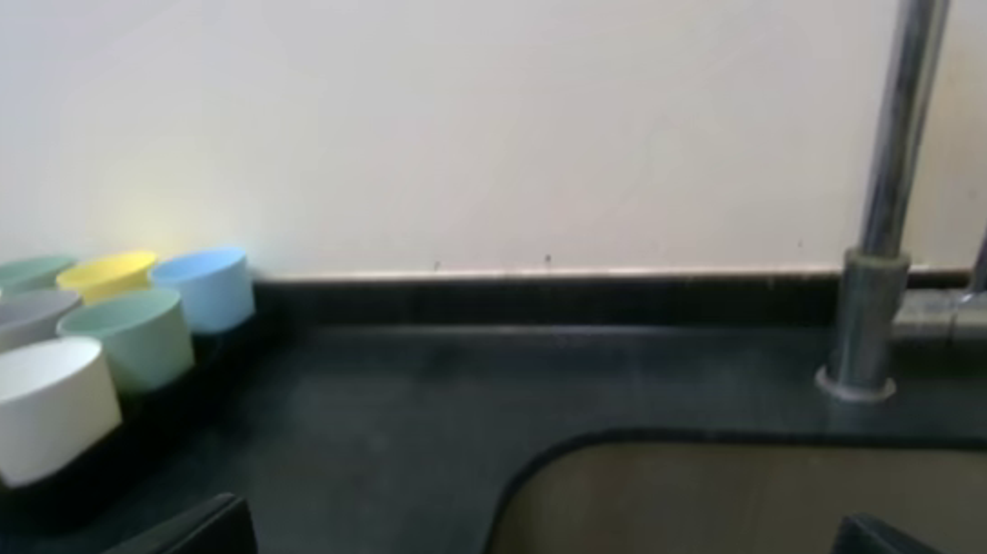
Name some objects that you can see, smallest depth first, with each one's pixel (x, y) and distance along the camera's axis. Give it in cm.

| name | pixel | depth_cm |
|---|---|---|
| green cup | [144, 336] | 39.4 |
| blue cup | [215, 289] | 47.5 |
| yellow cup | [100, 278] | 50.3 |

